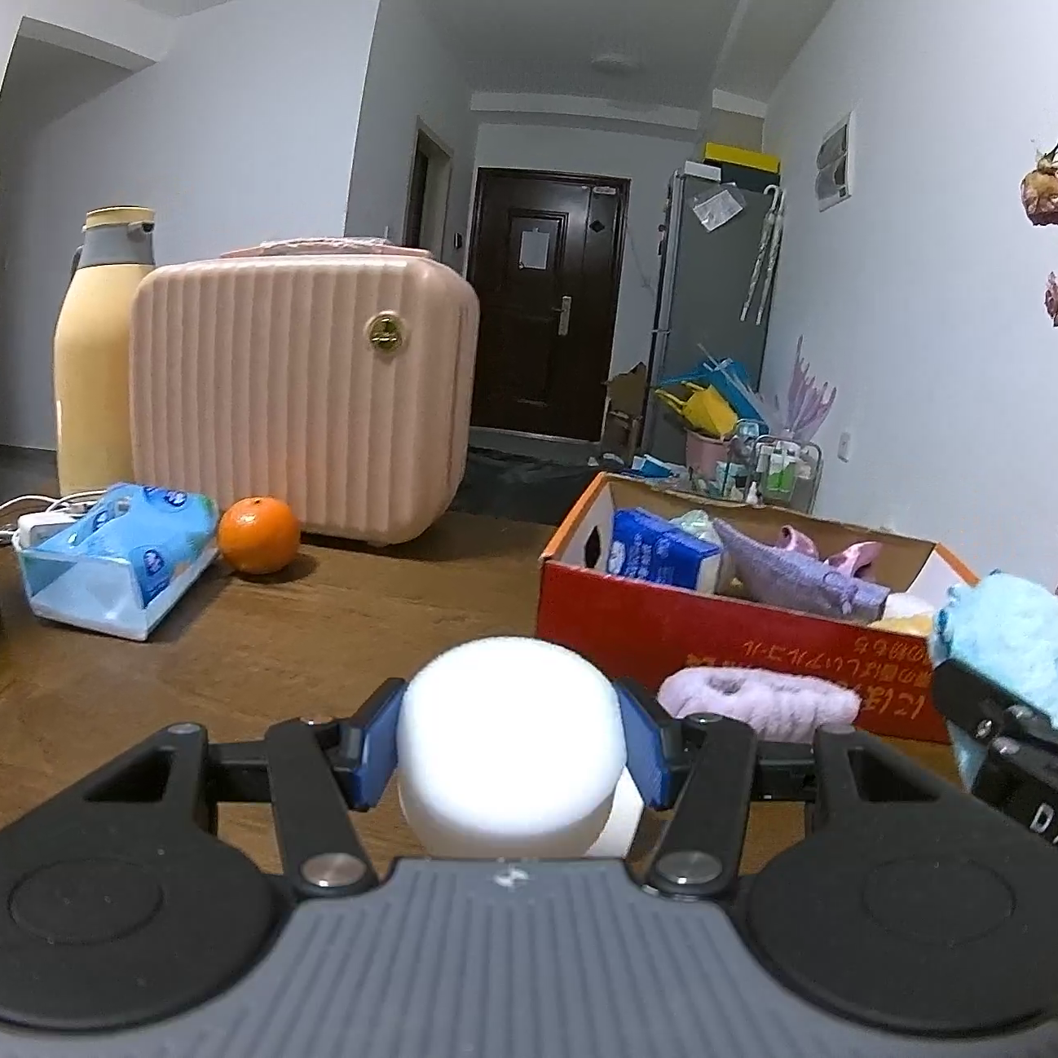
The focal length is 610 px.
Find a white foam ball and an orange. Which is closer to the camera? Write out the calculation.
White foam ball: at (509, 732), depth ≈ 11.8 cm
Orange: at (259, 534), depth ≈ 42.1 cm
Comparison: 11.8 < 42.1
Closer to the camera: white foam ball
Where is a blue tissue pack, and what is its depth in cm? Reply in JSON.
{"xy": [659, 547], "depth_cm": 34.7}
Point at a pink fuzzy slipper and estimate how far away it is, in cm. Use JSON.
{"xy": [757, 696], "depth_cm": 25.5}
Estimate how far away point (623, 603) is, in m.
0.33
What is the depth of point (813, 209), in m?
2.05
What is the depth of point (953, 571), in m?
0.42
